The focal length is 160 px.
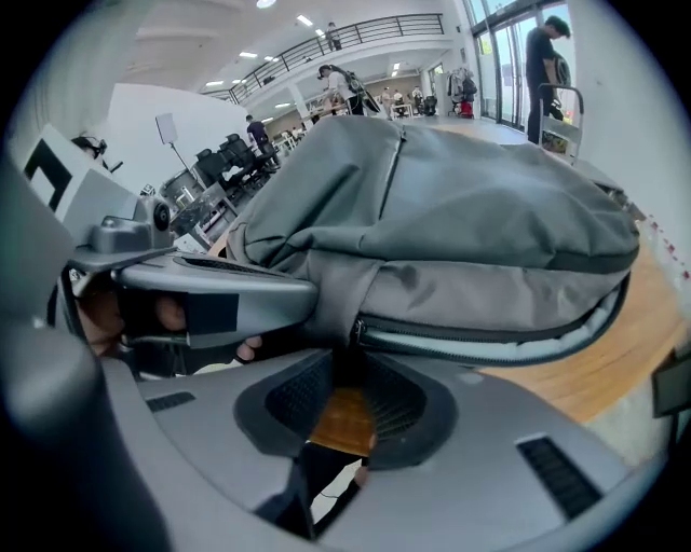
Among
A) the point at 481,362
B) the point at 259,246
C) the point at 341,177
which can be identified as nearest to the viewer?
the point at 481,362

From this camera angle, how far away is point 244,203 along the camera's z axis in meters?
2.277

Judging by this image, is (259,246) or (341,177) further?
(341,177)

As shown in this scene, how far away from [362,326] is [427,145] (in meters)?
0.250

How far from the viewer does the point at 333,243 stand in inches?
4.94

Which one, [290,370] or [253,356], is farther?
[253,356]

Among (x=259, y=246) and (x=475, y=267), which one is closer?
(x=475, y=267)

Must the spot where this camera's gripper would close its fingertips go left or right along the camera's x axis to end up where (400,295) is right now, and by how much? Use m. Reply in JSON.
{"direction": "right", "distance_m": 0.037}

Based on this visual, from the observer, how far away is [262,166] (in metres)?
2.651

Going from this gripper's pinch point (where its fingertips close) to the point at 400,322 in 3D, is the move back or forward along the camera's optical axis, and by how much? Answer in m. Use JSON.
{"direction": "back", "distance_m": 0.021}

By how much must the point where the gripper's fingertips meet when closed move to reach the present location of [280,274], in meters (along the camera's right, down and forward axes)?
(-0.040, -0.050, 0.001)

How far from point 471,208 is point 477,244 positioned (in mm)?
25

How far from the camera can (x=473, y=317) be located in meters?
0.072

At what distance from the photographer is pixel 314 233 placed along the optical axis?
0.439 ft

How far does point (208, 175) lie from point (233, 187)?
1.520 ft

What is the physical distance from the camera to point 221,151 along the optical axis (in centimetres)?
209.4

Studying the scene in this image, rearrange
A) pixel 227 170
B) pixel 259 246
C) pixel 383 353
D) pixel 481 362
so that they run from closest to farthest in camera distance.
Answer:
1. pixel 481 362
2. pixel 383 353
3. pixel 259 246
4. pixel 227 170

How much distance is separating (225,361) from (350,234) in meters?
0.130

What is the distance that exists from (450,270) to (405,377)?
0.066m

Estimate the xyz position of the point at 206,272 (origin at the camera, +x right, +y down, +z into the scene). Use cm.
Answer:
(-6.3, 0.1, 5.9)

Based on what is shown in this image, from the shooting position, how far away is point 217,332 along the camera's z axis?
5.8cm

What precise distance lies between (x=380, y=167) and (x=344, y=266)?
13.7 centimetres

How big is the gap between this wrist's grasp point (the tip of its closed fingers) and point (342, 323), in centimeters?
1.7

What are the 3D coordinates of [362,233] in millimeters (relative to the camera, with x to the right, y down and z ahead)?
(10, -26, 117)

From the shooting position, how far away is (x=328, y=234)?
128 millimetres

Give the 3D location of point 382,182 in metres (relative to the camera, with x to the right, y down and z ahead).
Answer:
(0.035, -0.090, 0.156)

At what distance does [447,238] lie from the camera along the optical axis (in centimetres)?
9.2
